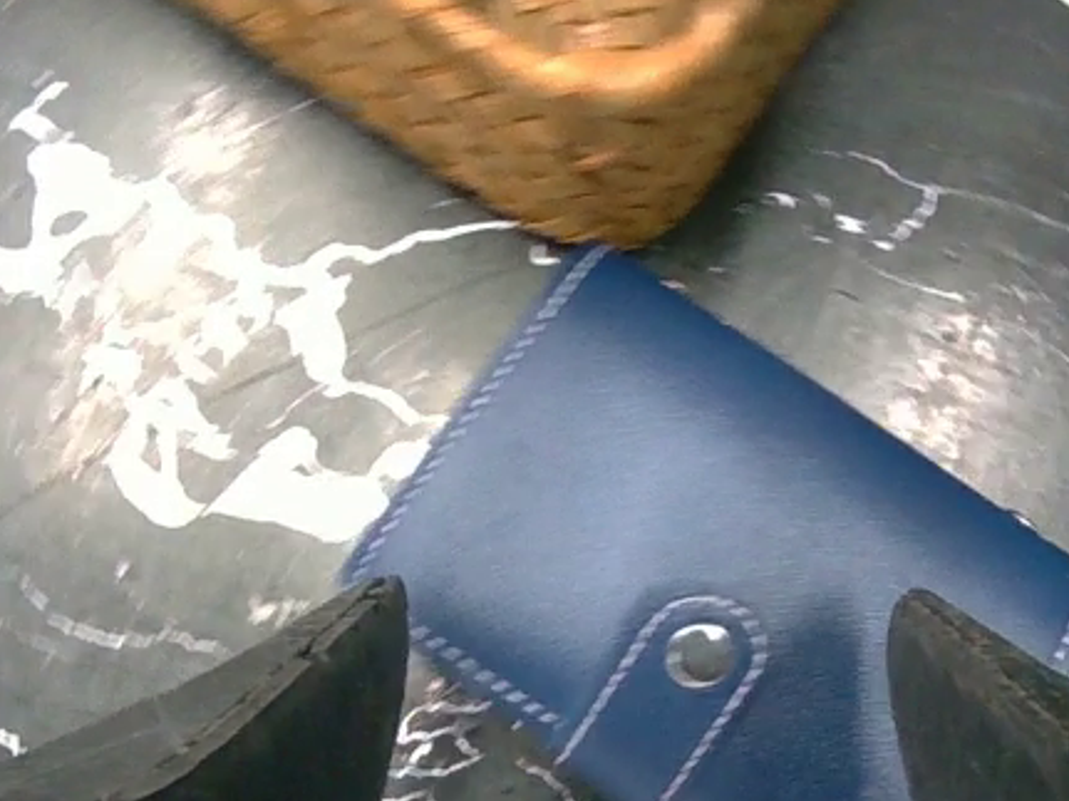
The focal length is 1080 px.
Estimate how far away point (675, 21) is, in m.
0.202
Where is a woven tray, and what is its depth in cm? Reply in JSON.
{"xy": [571, 23], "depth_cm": 20.1}
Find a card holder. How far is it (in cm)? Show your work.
Position in the image: (720, 544)
Endpoints: (601, 797), (856, 413)
Apparent size = sqrt((856 - 601)^2 + (797 - 413)^2) = 461 px
Physical size ≈ 7.4 cm
Distance from the camera = focal length * physical size / apparent size = 1080 * 7.4 / 461 = 17.3 cm
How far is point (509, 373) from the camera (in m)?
0.169
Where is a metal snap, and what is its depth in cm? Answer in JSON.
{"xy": [703, 658], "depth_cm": 16.3}
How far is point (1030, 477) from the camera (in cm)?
19.9
